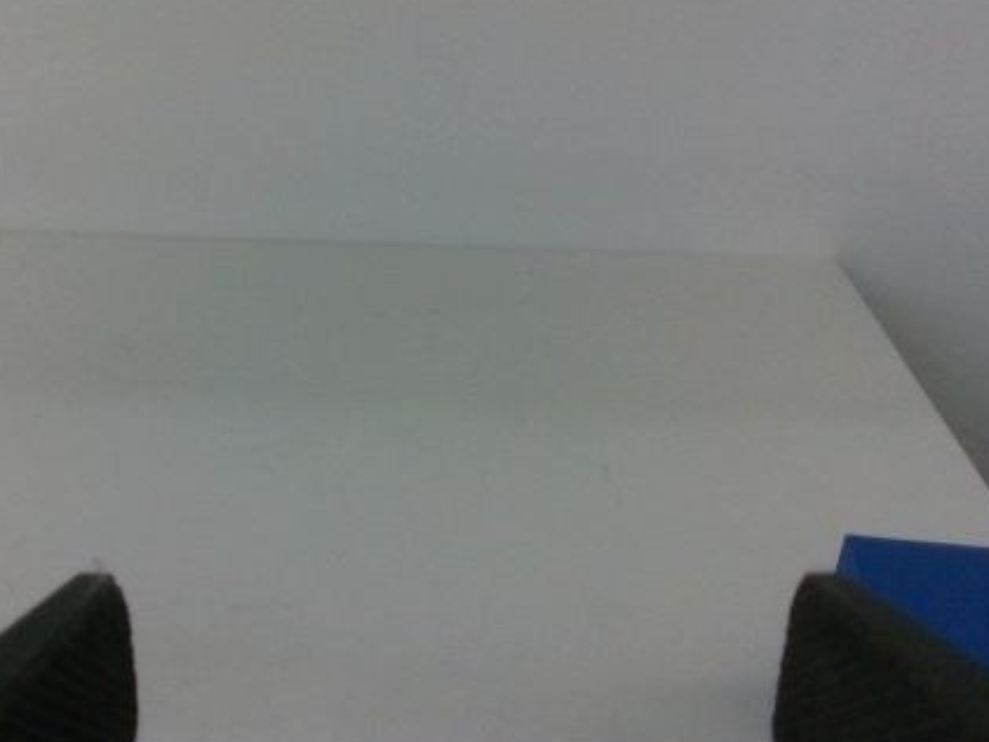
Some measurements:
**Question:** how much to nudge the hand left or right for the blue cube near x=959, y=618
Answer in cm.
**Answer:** 14.0 cm to the right

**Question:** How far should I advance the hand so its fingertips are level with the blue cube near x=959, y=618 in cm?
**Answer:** 14.2 cm

